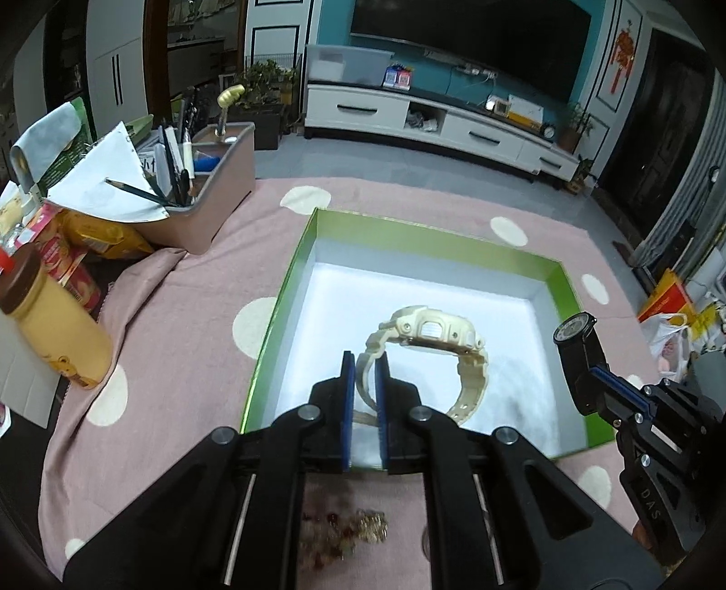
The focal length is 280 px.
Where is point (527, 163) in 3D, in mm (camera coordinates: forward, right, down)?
(1606, 1180, -893)

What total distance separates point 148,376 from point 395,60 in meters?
2.019

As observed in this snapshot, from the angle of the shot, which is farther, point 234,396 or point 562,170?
point 562,170

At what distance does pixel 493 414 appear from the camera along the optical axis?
212 mm

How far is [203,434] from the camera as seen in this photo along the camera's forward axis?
6.72 inches

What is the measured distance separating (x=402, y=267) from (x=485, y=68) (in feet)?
6.475

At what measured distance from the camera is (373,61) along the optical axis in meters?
1.180

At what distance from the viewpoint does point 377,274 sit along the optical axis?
300 mm

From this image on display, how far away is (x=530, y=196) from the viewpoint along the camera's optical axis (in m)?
1.571

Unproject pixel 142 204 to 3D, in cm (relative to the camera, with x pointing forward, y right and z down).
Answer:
(21.4, -22.9, -8.6)

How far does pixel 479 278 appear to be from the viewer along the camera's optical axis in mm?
291

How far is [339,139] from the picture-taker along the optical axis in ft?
5.212

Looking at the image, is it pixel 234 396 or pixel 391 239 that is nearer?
pixel 234 396

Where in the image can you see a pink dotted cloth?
[191, 291]

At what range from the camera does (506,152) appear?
1564mm

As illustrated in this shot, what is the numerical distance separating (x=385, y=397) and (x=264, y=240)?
27.2 cm

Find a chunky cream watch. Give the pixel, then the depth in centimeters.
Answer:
(431,331), 11.8 centimeters

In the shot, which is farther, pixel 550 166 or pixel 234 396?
pixel 550 166

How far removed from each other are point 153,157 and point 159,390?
26.0 centimetres
